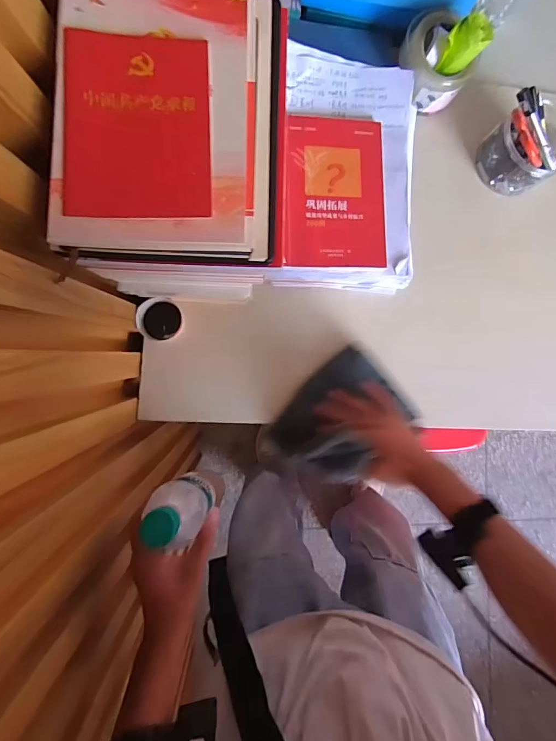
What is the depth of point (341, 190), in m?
0.521
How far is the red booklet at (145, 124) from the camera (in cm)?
29.1
